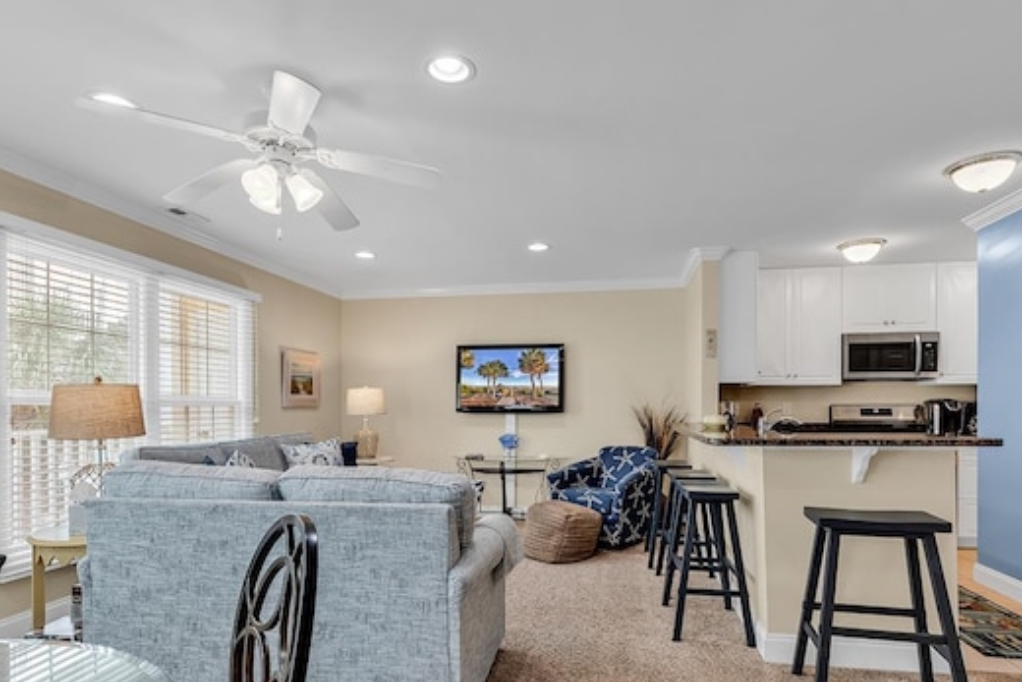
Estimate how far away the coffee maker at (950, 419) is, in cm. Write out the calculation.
Endpoints: (925, 417), (977, 417)
Physical size ≈ 39.0 cm
Apparent size = 977 − 925 = 52 px
Focal length ≈ 600 px
Depth = focal length × physical size ÷ apparent size = 600 × 39.0 ÷ 52 = 450.0 cm
